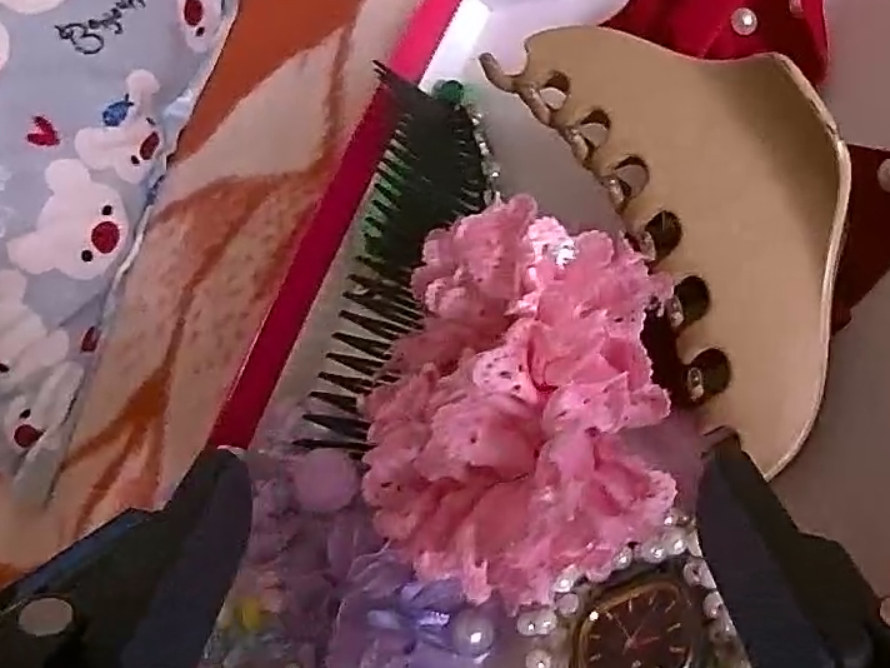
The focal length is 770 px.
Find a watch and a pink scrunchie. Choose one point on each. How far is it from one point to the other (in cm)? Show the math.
Watch: at (641, 633), depth ≈ 13.9 cm
Pink scrunchie: at (503, 474), depth ≈ 15.4 cm
Difference in the image plane ≈ 4.1 cm
Depth difference = 15.4 - 13.9 = 1.5 cm
Total distance = sqrt(difference in the image plane^2 + depth difference^2) = sqrt(4.1^2 + 1.5^2) = 4.4 cm
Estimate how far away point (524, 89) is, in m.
0.183
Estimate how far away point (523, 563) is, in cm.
14.0
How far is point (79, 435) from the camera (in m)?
0.386
